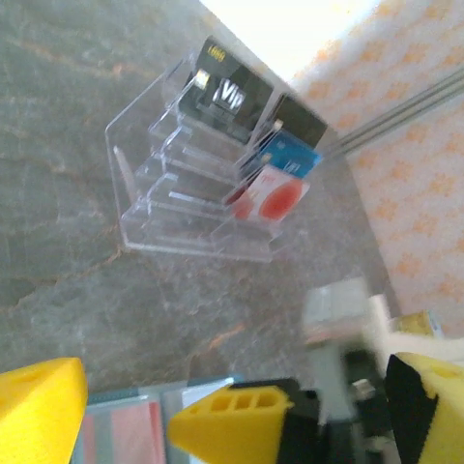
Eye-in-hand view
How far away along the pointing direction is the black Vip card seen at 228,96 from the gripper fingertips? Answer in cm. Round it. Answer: 24 centimeters
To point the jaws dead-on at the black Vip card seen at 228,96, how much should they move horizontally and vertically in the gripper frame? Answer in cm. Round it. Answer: left: 1 centimeter, then up: 4 centimeters
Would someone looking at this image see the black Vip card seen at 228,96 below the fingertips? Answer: no
